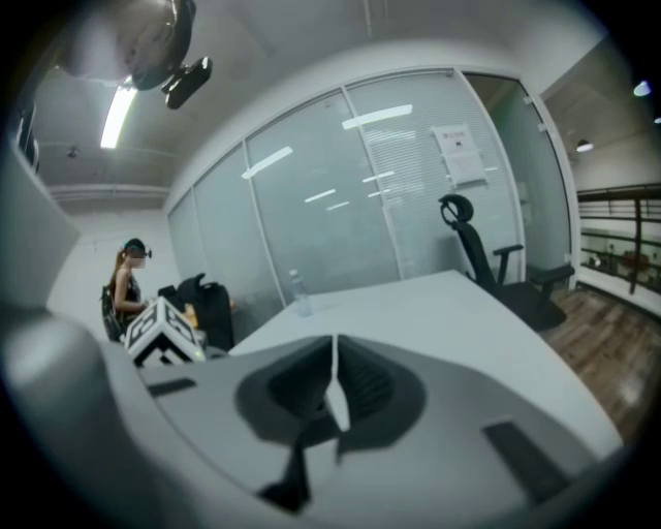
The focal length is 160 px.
Camera-to-spot at (310, 121) range?
[A] 7081 mm [B] 3756 mm [C] 1993 mm [D] 1057 mm
D
how far away is the spot at (441, 131) from the spot at (389, 230)
[A] 149 mm [B] 888 mm [C] 270 mm [D] 489 mm
B
Depth estimate for the spot at (332, 149), please.
[A] 1711 mm [B] 1066 mm
B
Say the depth of the spot at (275, 237).
[A] 4980 mm [B] 1337 mm [C] 2581 mm
B
Compute the depth of the spot at (389, 230) in camera coordinates.
[A] 196 mm [B] 607 mm [C] 345 mm [D] 1069 mm
D
depth check: the spot at (441, 131) vs the spot at (265, 298), which is farther
[A] the spot at (441, 131) [B] the spot at (265, 298)
B
